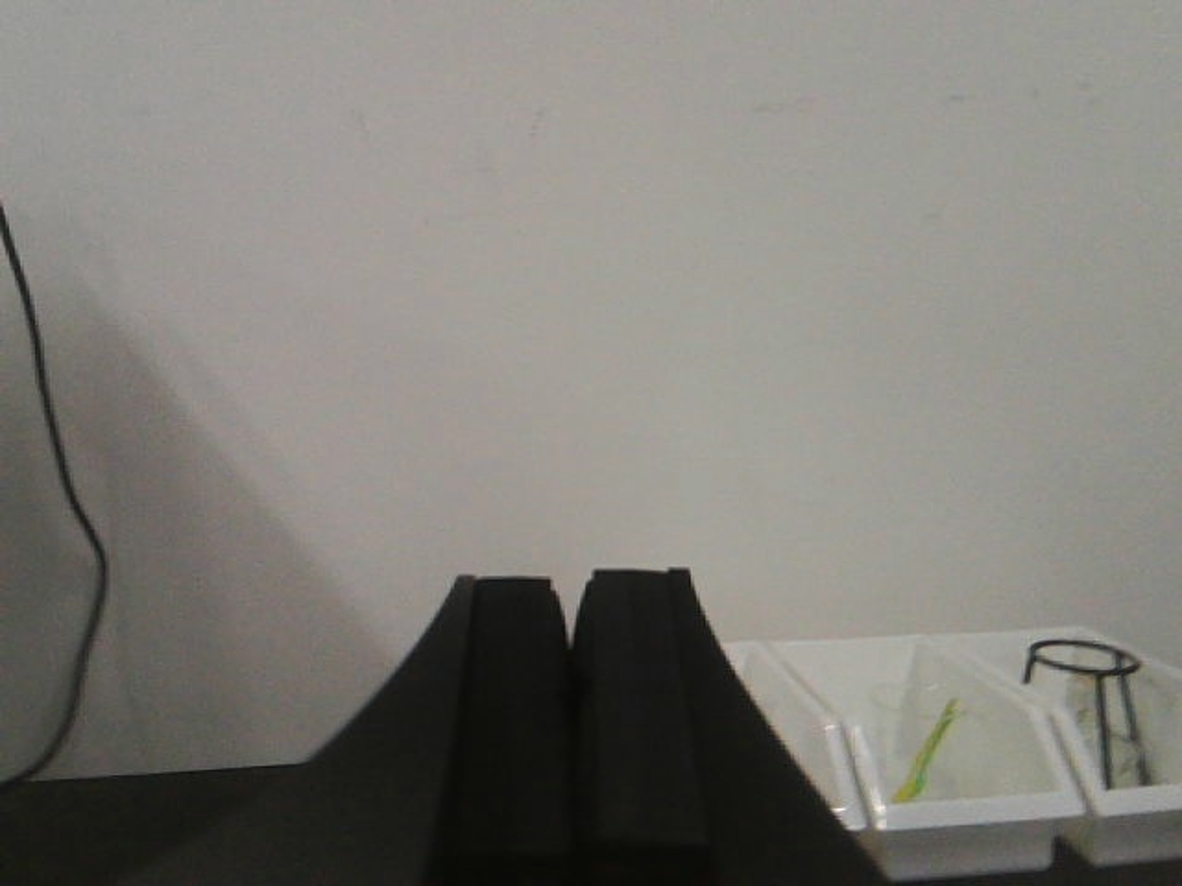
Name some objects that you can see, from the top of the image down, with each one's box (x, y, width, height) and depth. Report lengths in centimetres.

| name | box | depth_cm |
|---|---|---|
| white plastic bin | [935, 626, 247, 240] | 66.6 |
| white plastic bin | [770, 637, 314, 243] | 71.3 |
| black wire stand | [1023, 639, 128, 151] | 76.3 |
| white plastic bin | [724, 642, 142, 190] | 69.7 |

